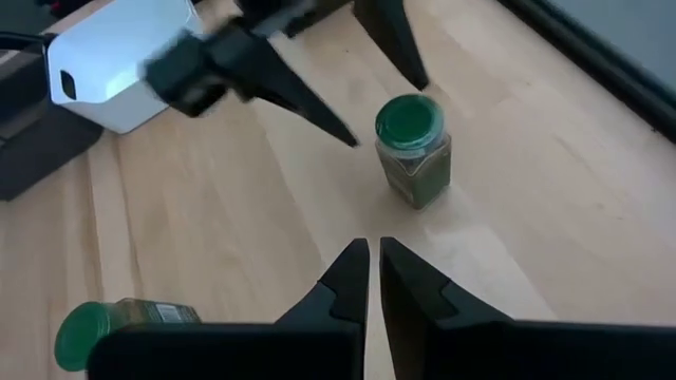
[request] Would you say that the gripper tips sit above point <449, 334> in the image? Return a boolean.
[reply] True.
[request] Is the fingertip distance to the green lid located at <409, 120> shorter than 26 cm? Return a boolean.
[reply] True
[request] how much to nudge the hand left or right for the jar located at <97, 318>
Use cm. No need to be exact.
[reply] 17 cm left.
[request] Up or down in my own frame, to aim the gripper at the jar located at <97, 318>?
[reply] Down.
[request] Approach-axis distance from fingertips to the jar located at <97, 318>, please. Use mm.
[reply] 89 mm.
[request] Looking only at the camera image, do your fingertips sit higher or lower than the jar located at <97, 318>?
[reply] Higher.
